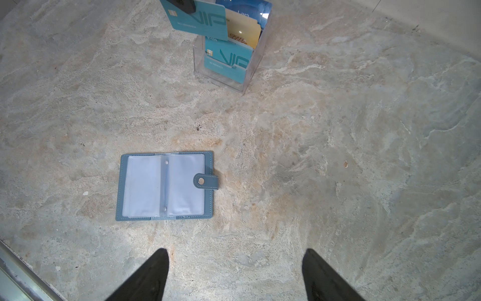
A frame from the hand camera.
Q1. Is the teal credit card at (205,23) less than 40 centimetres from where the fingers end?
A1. yes

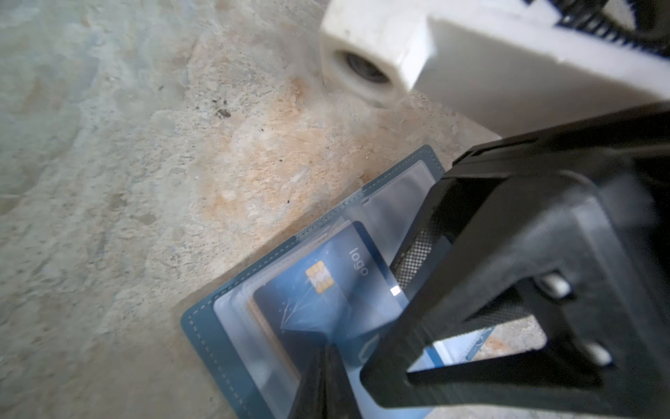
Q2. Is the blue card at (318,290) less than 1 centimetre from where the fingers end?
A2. no

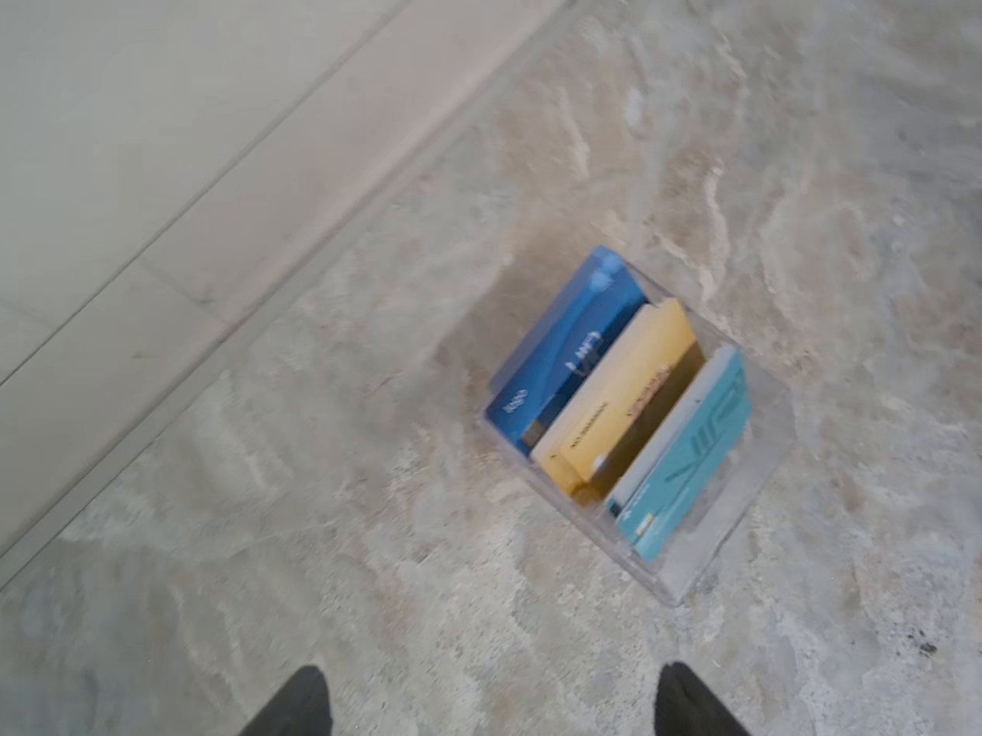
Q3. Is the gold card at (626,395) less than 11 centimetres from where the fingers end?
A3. no

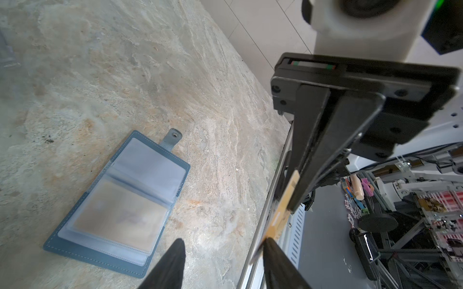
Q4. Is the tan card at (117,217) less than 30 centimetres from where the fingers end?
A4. yes

